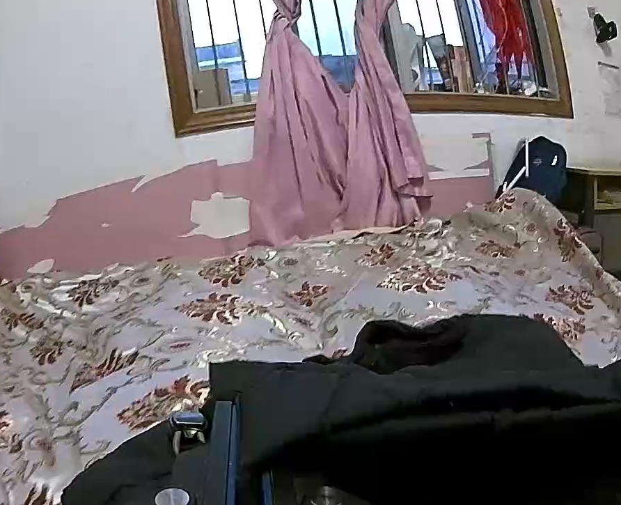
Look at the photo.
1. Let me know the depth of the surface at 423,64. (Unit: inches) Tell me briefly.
The estimated depth of the surface at 423,64 from the camera is 63.6in.
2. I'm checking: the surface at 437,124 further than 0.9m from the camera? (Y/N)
Y.
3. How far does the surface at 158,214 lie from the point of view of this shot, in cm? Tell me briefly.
The distance between the lens and the surface at 158,214 is 150.6cm.
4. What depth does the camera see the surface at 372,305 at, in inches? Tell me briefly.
The surface at 372,305 is at a depth of 33.5in.
